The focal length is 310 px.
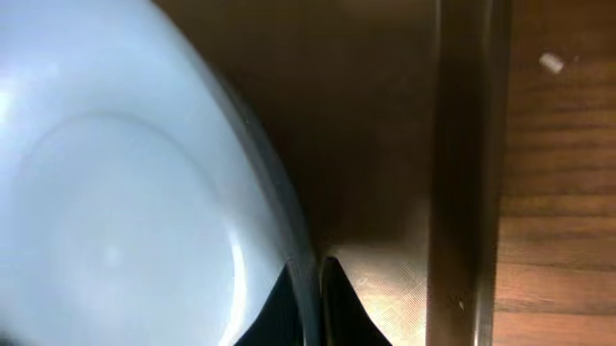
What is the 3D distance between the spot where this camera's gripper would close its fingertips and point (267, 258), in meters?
0.022

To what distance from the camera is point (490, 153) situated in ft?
0.310

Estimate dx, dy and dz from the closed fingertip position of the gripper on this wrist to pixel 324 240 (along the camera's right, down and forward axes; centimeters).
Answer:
(0.7, -1.1, 1.5)

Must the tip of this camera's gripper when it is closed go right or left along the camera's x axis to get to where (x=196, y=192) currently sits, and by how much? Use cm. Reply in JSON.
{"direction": "left", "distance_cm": 3.9}

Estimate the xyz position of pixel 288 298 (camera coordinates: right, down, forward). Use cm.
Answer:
(-0.4, 2.9, 7.1)

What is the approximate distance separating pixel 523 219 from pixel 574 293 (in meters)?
0.028

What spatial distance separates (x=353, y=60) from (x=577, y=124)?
0.218 ft

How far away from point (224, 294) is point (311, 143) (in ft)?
0.213

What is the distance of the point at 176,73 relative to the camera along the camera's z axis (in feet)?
0.354

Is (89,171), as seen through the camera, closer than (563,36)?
No

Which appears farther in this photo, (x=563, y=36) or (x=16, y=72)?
(x=16, y=72)

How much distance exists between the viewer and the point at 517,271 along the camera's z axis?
98mm

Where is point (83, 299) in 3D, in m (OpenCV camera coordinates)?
(-0.091, 0.052, 0.126)

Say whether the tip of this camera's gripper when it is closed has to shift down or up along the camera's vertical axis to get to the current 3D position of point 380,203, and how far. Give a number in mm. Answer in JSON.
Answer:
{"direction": "up", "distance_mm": 24}

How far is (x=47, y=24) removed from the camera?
112mm

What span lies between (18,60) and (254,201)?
0.104 m

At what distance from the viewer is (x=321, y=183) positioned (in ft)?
0.350

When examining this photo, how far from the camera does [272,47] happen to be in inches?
4.06

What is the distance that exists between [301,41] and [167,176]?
67mm

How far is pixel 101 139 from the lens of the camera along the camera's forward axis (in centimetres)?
11.6

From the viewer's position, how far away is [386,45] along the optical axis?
95 mm

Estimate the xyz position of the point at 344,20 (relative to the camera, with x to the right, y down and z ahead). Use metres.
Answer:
(0.012, -0.047, 0.097)

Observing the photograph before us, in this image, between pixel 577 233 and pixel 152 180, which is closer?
pixel 577 233

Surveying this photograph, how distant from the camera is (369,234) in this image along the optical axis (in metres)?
0.106
